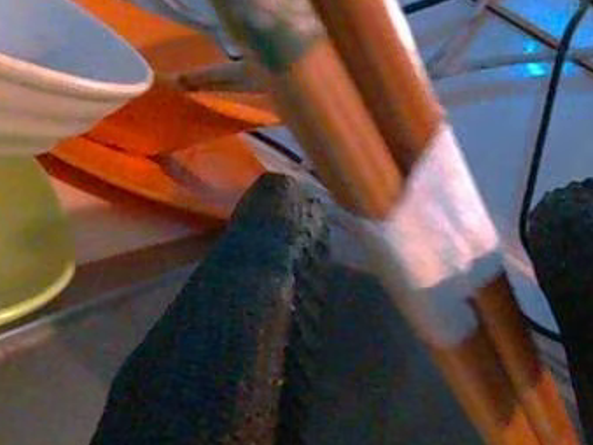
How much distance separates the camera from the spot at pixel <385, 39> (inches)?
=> 2.4 in
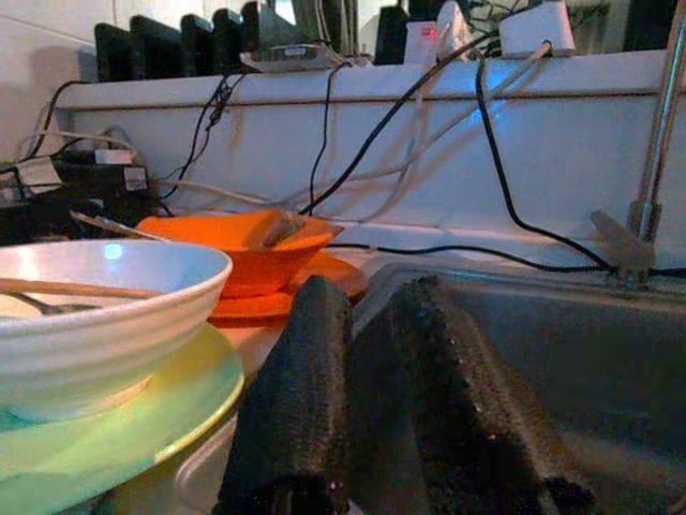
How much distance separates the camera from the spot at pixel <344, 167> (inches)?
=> 22.0 in
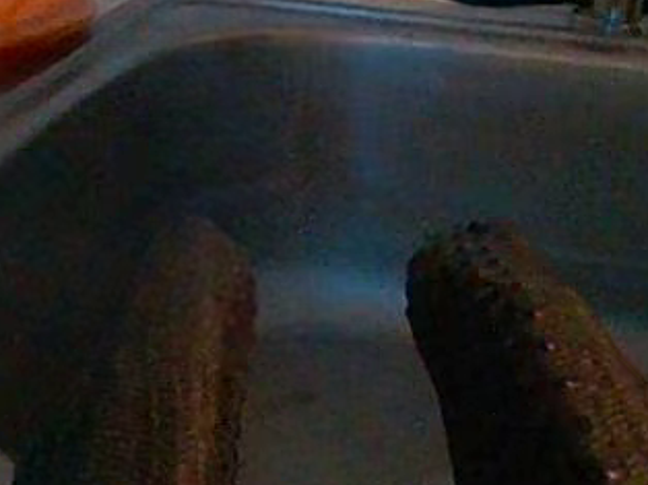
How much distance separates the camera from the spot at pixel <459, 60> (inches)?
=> 16.4 in
